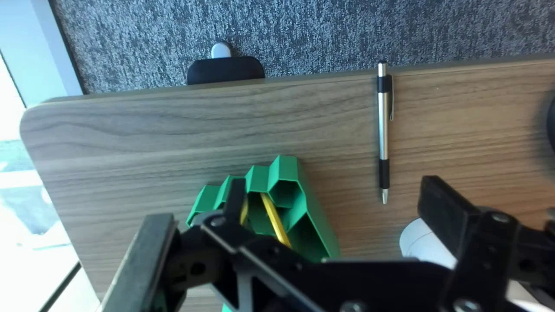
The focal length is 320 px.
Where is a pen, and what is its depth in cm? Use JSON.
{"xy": [384, 79], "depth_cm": 23.8}
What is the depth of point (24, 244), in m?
1.359
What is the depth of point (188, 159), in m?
0.277
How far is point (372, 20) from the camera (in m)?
0.889
